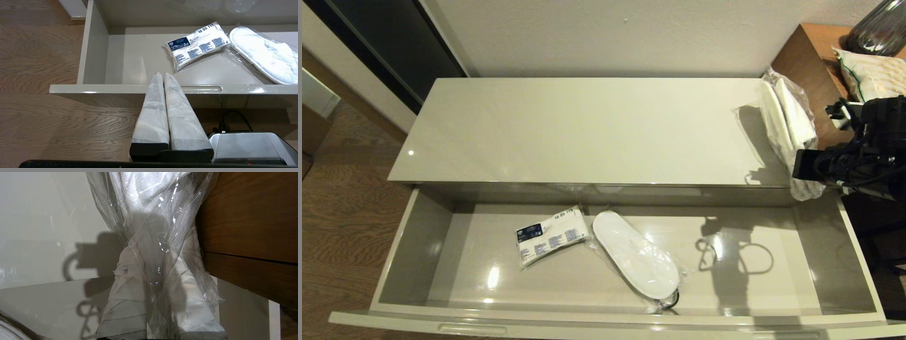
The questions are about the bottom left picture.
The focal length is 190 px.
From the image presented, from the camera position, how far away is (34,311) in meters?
0.369

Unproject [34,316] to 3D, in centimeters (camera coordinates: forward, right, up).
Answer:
(37.0, -23.3, -12.4)

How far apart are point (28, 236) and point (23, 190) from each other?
2.82 inches

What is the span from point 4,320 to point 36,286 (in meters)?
0.090

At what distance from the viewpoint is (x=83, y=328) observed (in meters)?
0.384

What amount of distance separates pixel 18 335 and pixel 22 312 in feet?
0.158

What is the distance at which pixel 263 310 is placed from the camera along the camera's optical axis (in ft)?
0.896

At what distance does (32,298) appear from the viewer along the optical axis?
1.201 ft

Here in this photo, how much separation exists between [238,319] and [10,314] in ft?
1.441

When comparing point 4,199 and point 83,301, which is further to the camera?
point 83,301

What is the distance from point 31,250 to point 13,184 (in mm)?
105

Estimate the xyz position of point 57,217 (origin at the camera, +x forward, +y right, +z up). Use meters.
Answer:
(0.285, -0.140, 0.060)

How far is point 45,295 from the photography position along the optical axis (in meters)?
0.369

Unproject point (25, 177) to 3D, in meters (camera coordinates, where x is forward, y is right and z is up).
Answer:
(0.278, -0.189, 0.121)

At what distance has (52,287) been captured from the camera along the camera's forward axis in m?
0.369

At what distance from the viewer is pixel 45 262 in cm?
27.8

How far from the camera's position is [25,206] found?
287 mm

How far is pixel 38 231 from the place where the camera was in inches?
11.31

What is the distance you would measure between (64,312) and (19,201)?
8.76 inches

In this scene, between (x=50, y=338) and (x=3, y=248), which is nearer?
(x=3, y=248)

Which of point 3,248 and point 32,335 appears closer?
point 3,248
